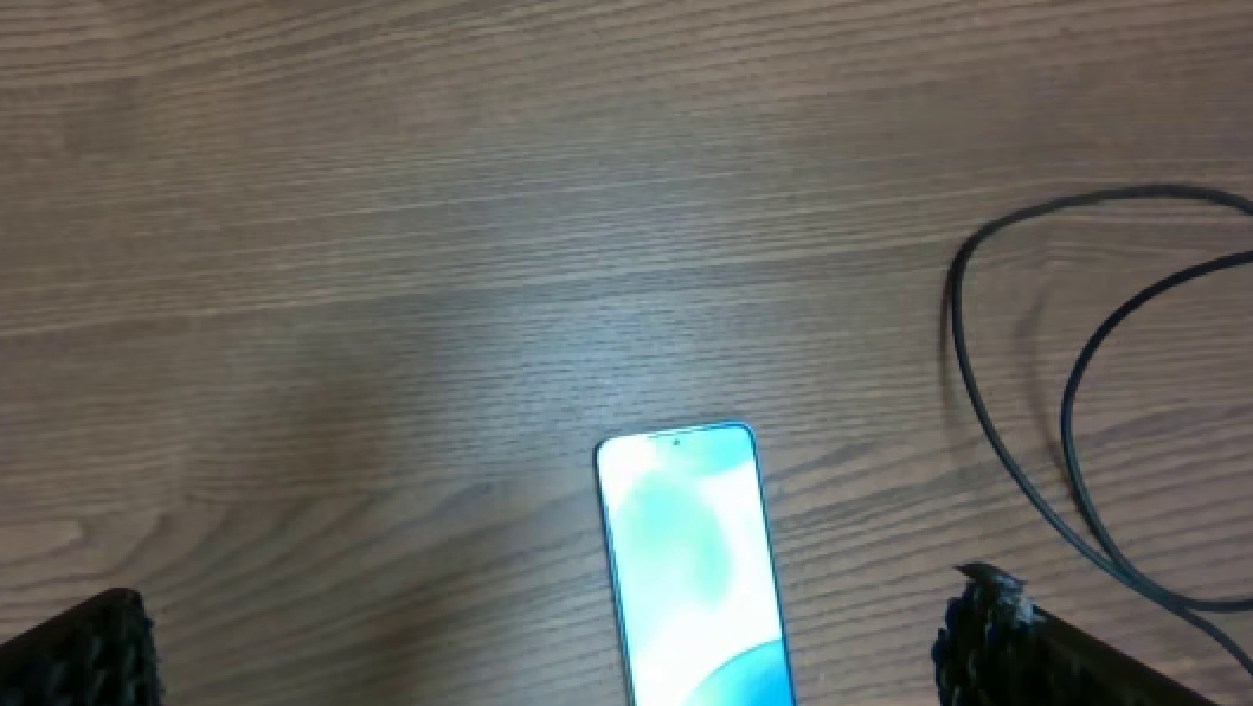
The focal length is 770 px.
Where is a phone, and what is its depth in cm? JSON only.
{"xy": [678, 477], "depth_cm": 35.7}
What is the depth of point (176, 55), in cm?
37.4
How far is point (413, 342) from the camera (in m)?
0.366
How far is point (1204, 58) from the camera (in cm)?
40.7
